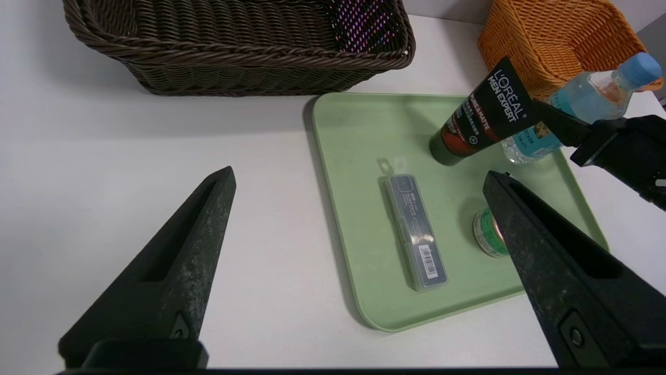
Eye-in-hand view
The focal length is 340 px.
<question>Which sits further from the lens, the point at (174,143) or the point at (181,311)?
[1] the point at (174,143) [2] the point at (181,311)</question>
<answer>[1] the point at (174,143)</answer>
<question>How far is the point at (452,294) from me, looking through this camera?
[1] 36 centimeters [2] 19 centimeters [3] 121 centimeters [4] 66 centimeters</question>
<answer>[1] 36 centimeters</answer>
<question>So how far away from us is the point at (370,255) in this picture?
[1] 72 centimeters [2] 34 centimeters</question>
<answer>[2] 34 centimeters</answer>
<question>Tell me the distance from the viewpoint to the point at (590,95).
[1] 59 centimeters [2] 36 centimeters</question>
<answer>[2] 36 centimeters</answer>
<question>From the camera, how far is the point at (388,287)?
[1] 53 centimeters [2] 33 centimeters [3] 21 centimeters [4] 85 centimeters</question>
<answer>[2] 33 centimeters</answer>
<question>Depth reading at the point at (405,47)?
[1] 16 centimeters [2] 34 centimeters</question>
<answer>[2] 34 centimeters</answer>
